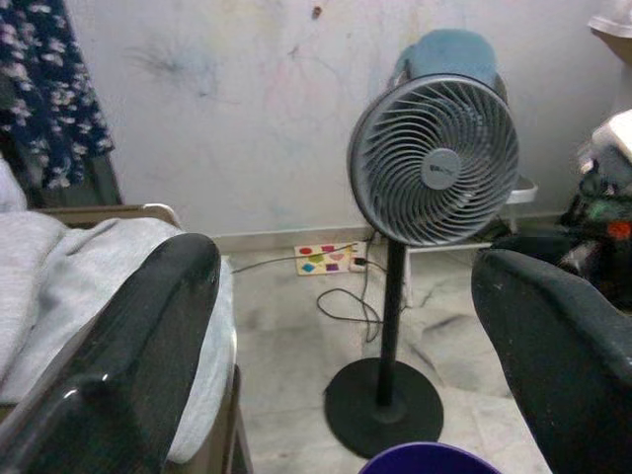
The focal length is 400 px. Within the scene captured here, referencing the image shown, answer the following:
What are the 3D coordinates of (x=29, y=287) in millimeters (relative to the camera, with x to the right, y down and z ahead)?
(-173, 30, 236)

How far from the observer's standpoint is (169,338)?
0.069 m

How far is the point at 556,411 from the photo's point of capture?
7.1cm

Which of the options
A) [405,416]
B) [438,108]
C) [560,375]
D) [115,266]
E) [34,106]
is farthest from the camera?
[405,416]

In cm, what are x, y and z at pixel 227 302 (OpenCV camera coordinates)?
(-8.7, 6.1, 37.4)

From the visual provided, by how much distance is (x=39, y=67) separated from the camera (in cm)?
92.1

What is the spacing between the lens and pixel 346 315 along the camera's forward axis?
1.277m

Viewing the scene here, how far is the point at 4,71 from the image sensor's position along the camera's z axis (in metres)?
0.747

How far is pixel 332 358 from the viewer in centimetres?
112.6

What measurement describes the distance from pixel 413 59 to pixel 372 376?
0.998 metres

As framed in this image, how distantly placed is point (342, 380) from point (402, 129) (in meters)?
0.704

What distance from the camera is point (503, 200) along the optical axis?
625 mm

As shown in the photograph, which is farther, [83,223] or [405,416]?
[405,416]

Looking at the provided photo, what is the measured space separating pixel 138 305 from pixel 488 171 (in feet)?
2.056

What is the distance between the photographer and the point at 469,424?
95.8 centimetres

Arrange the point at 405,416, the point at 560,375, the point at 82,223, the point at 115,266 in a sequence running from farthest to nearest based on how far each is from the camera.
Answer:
the point at 405,416, the point at 82,223, the point at 115,266, the point at 560,375

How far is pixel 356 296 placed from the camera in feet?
4.443

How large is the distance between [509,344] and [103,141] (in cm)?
122.4

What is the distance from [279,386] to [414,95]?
2.609 ft

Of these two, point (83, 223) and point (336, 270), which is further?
point (336, 270)

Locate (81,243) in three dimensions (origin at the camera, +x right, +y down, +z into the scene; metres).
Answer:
(-0.191, 0.005, 0.317)

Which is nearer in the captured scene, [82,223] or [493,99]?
[82,223]

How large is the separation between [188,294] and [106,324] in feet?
0.058
